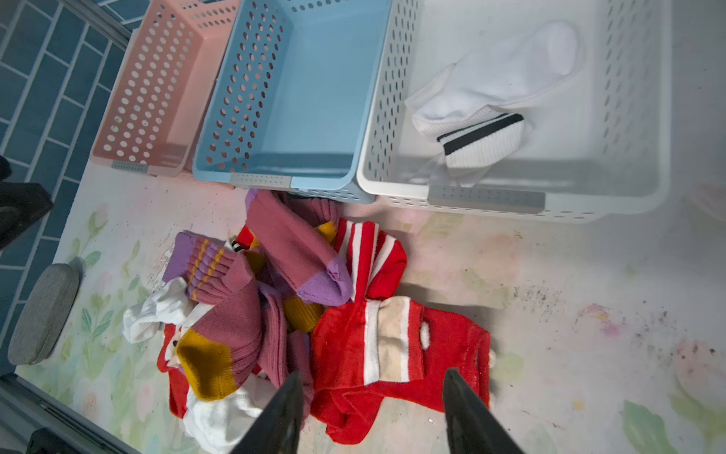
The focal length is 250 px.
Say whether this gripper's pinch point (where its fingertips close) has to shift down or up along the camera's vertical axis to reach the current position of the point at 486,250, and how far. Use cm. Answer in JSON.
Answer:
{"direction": "up", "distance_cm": 3.6}

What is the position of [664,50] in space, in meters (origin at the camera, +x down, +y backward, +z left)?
(-0.118, -0.174, -0.204)

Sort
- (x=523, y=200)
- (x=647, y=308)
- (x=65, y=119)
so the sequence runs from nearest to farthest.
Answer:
(x=523, y=200) → (x=647, y=308) → (x=65, y=119)

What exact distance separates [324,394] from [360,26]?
44.8 cm

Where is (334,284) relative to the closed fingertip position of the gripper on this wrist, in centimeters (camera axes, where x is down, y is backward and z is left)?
(-0.3, -16.7, 3.3)

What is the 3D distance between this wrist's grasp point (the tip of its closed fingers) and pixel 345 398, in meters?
0.191

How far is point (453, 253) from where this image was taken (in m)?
0.271

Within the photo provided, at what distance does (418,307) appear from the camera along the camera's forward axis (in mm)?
248

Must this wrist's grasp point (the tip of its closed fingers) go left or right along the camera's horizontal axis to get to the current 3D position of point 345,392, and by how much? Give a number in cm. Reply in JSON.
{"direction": "left", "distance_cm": 2.1}

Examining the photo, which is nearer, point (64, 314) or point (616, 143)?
point (616, 143)

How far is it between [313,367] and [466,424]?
21.5cm

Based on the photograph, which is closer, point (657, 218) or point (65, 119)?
point (657, 218)

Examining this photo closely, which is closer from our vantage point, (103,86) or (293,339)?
(293,339)

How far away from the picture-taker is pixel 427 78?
31.9 centimetres

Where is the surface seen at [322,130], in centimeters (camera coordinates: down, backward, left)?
(-13.5, -35.2, 6.0)

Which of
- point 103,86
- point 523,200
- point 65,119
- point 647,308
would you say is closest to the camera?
point 523,200

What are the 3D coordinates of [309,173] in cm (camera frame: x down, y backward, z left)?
(-7.8, -34.5, 7.6)

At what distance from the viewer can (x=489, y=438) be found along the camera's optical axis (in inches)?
2.50

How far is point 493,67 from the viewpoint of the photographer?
0.947ft

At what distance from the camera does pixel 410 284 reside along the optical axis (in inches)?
10.96

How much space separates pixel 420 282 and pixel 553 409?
14.9 centimetres

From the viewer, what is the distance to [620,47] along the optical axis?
22.7 cm

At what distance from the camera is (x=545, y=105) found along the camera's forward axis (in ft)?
0.885

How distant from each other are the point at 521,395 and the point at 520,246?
0.413 feet

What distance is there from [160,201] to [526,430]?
23.05 inches

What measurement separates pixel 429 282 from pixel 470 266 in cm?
4.4

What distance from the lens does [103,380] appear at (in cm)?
40.0
